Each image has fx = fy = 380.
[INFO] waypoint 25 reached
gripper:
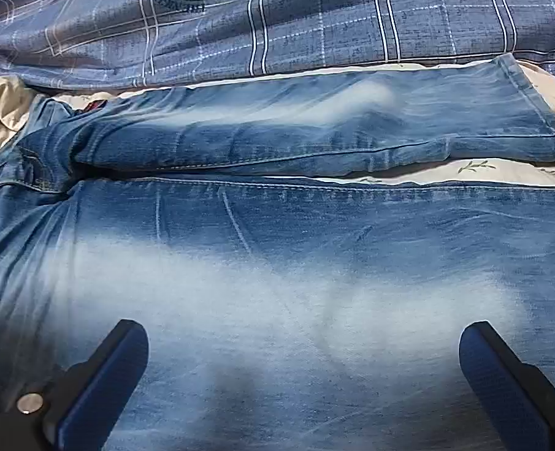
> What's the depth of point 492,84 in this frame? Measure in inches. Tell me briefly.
About 11.6 inches from the camera.
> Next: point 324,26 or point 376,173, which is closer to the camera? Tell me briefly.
That would be point 376,173.
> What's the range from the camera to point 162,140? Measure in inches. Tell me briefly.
Estimated at 10.0 inches.
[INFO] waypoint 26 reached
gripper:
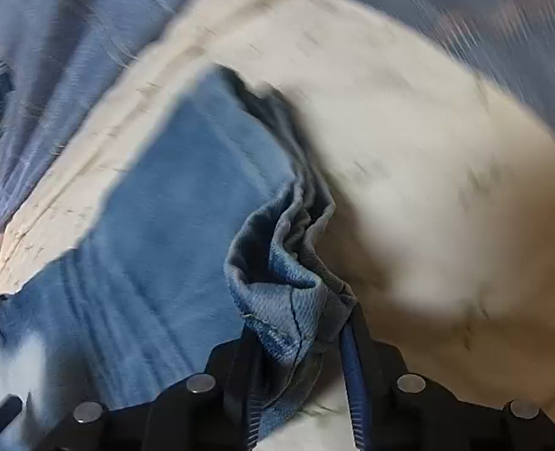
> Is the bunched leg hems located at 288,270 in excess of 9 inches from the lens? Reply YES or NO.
NO
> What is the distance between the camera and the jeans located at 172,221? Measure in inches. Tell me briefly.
I'd estimate 7.4 inches.
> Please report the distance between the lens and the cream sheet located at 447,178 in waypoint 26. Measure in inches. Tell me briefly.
Estimated at 5.6 inches.
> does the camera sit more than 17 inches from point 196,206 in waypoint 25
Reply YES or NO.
NO
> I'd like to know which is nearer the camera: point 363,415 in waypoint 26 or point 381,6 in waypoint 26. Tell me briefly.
Point 363,415 in waypoint 26 is in front.
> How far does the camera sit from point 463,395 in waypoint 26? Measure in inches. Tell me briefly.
4.5 inches from the camera.
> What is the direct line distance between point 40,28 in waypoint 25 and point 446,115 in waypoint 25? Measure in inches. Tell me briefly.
Estimated: 22.1 inches.
